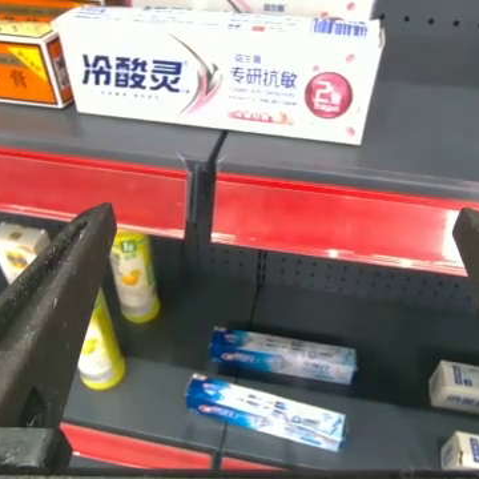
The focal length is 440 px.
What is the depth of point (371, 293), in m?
0.751
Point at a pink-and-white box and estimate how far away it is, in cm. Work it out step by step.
Position in the image: (222, 73)
Opposite edges: (65, 63), (373, 83)
Span in the image = √((373 - 65)² + (83 - 63)²) = 309 px
Actual span ≈ 19.7 cm
Distance from the camera = focal length × actual span / span in the image = 440 × 19.7 / 309 = 28.1 cm
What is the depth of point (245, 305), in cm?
72.7
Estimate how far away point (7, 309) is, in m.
0.086
